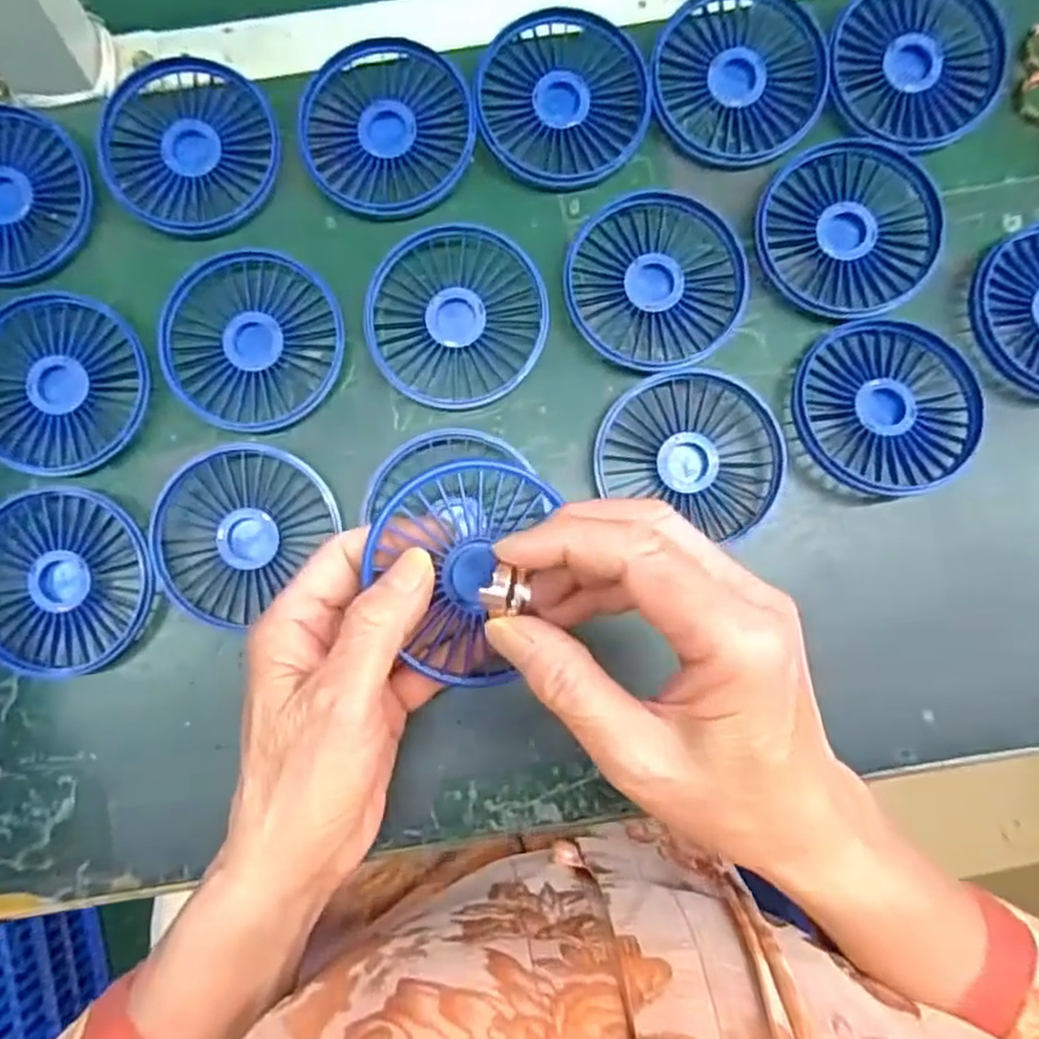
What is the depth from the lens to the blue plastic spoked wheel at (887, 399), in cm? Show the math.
Edges: (789, 408), (984, 408)
Physical size parallel to the image plane ≈ 9.5 cm
Size in the image = 984 - 789 = 195 px
Focal length ≈ 730 px
Depth = focal length × physical size / size in the image = 730 × 9.5 / 195 = 35.6 cm
